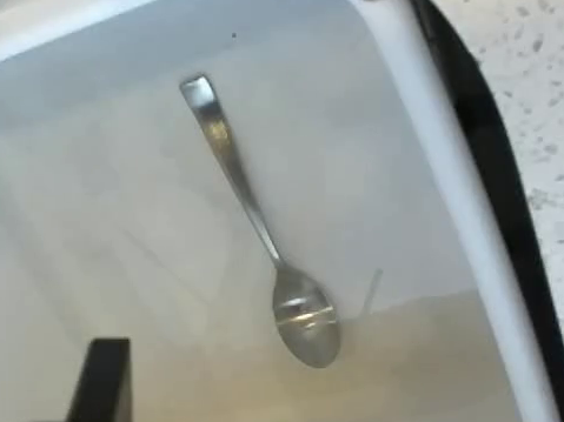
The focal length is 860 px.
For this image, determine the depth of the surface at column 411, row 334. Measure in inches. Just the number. 16.2
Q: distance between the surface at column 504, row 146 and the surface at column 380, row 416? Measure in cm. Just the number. 16.5
